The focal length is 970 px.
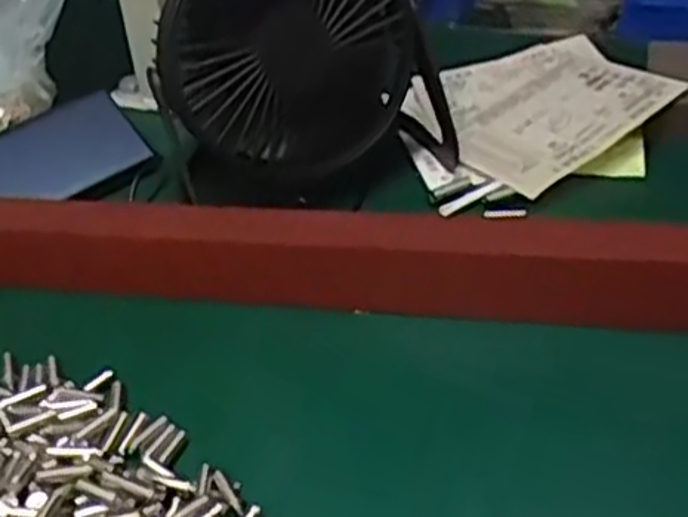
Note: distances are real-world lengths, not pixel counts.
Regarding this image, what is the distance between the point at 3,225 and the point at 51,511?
172 millimetres

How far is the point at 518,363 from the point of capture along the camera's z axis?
43.6cm

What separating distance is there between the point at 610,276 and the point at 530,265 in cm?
3.1

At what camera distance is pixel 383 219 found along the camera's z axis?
0.424 meters

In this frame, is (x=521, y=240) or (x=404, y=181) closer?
(x=521, y=240)

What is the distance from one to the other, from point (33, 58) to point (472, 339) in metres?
0.316

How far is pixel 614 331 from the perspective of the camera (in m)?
0.414

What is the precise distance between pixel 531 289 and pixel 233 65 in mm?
184

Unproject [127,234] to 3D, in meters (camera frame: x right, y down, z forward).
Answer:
(-0.101, -0.011, 0.446)

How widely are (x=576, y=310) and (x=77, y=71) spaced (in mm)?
438

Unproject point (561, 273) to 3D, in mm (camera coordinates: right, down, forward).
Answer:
(88, 6, 399)

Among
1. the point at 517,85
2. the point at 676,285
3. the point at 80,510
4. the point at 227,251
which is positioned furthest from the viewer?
the point at 517,85

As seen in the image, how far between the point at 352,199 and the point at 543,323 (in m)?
0.140

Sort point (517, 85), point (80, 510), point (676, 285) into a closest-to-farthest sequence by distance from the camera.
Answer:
point (80, 510) → point (676, 285) → point (517, 85)

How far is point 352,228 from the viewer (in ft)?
1.386

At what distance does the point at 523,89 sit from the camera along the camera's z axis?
0.558 meters

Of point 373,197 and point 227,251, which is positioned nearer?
point 227,251

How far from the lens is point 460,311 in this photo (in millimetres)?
426

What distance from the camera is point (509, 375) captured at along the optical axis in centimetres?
44.4

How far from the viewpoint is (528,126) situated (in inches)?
20.81

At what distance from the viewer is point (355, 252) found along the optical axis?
0.417 metres

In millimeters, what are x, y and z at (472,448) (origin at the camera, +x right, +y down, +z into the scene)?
(63, 92, 483)

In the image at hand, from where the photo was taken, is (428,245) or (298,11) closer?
(428,245)
